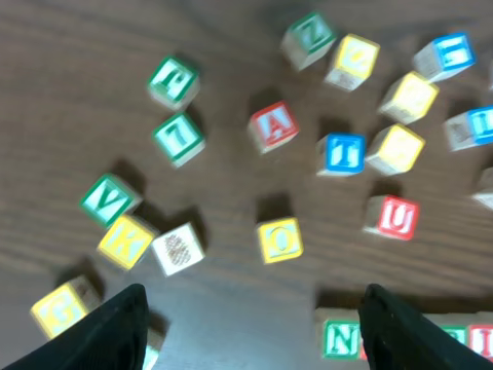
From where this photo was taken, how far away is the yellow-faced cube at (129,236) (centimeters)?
~25.0 cm.
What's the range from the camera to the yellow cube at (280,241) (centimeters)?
~26.1 cm.
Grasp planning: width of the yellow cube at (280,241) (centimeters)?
~3.2 cm.
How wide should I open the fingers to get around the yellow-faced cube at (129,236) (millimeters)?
~30 mm.
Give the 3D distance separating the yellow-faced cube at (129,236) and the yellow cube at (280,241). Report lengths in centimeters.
~11.5 cm.
